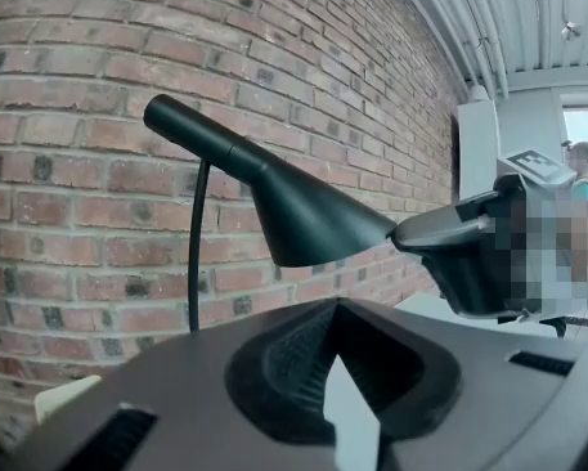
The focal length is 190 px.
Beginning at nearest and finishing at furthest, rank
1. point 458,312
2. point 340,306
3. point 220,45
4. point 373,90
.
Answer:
point 340,306, point 458,312, point 220,45, point 373,90

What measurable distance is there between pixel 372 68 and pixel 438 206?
0.820 metres

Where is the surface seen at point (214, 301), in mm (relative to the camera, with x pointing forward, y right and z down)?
(367, -152, 126)

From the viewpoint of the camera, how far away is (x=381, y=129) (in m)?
0.538

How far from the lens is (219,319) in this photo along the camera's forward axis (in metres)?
0.376

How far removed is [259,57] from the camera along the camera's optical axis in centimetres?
30.9

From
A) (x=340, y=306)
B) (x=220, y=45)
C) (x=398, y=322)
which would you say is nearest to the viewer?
(x=398, y=322)

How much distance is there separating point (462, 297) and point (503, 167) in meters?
0.127

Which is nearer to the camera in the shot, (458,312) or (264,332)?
(264,332)

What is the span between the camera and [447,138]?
899 mm

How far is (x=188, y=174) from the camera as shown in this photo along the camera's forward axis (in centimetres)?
30.8

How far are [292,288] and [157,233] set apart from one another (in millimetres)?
296

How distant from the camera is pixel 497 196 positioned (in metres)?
0.106

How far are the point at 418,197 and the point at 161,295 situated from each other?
3.054 ft

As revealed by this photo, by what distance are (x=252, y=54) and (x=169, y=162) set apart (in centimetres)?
27.1

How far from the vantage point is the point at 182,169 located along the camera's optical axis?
301 mm

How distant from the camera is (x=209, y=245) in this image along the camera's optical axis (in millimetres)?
348

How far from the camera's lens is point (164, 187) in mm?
292

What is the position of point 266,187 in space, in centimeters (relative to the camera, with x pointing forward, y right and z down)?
(18.2, -2.6, -4.5)

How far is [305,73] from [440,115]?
102.1 cm

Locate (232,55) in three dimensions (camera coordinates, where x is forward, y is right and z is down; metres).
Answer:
(0.285, -0.138, -0.336)

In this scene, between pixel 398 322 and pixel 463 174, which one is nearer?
pixel 398 322
